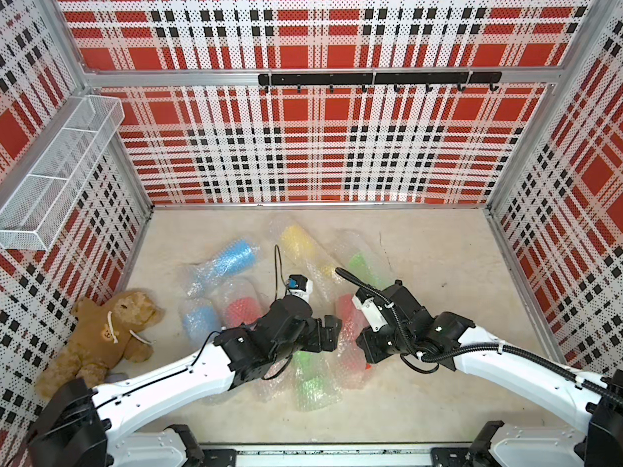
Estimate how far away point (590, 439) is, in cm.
42.4
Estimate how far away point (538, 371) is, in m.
0.48
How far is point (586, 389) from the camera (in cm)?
44.5
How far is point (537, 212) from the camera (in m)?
1.06
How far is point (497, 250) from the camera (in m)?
1.13
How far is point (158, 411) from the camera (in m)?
0.47
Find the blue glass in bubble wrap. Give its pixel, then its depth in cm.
(238, 254), 101.0 cm
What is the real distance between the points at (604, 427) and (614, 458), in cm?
4.5
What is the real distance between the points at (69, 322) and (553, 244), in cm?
125.5
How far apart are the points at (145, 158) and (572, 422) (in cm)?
116.9
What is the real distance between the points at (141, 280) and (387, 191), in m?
0.84
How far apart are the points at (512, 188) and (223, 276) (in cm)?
94.1
